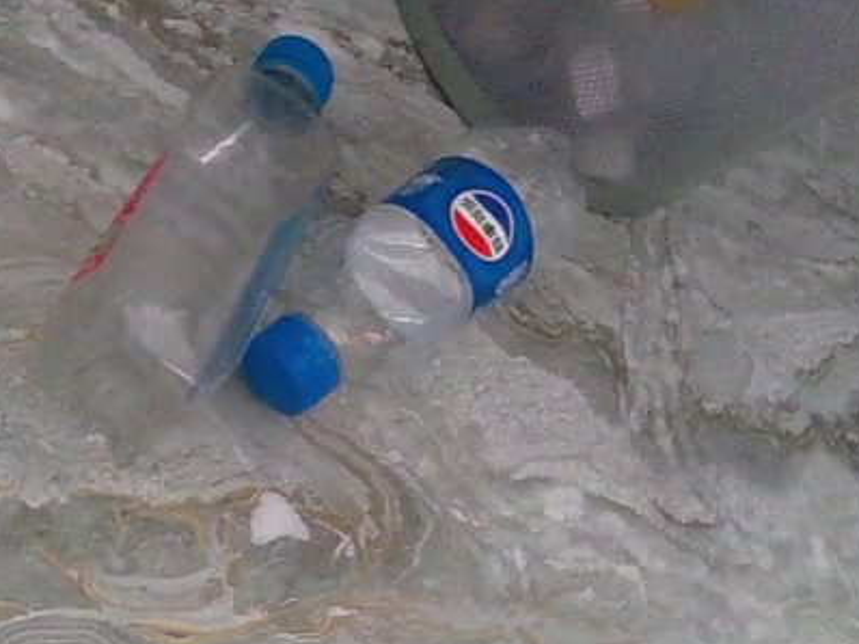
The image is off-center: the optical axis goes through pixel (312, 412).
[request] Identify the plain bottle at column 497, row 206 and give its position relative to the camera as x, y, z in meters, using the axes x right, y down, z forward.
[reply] (0.066, -0.073, 0.303)
